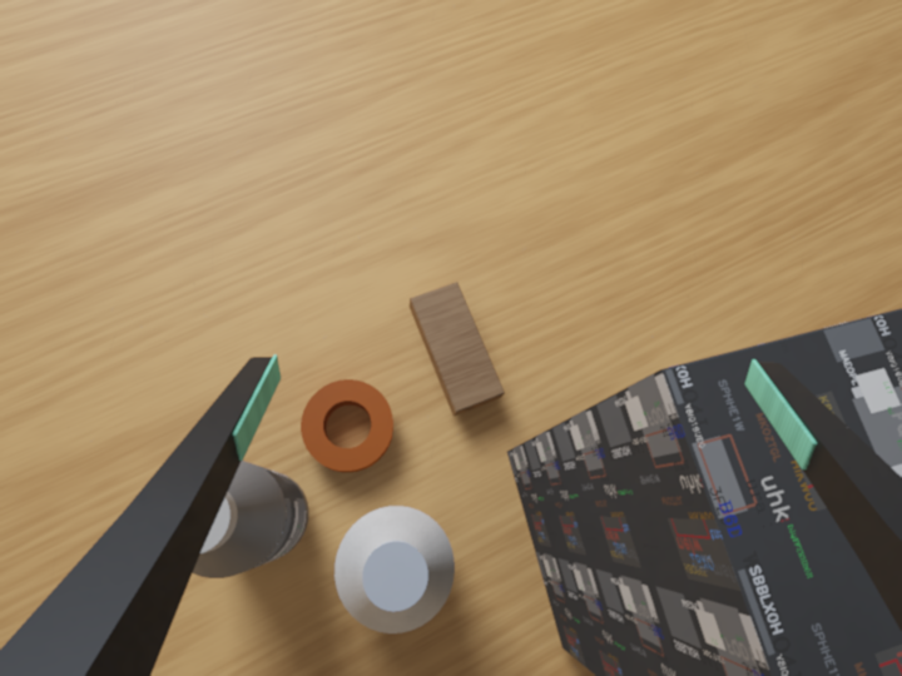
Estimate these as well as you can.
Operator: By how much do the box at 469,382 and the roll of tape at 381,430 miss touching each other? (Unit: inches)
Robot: 1.6 in
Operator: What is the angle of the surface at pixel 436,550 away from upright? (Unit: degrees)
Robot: 35 deg
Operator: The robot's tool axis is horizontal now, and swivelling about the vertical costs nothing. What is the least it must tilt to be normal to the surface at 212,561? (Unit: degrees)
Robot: 28 deg
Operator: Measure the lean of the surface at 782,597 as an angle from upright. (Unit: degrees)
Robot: 90 deg
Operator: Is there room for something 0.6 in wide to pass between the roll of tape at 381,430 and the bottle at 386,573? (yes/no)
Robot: yes
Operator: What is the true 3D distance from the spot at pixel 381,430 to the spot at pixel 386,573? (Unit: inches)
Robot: 5.4 in
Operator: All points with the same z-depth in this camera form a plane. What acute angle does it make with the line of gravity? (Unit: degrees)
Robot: 73 deg
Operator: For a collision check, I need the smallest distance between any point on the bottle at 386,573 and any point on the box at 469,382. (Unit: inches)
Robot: 2.7 in
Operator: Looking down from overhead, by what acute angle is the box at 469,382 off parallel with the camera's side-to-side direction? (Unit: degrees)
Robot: 68 deg
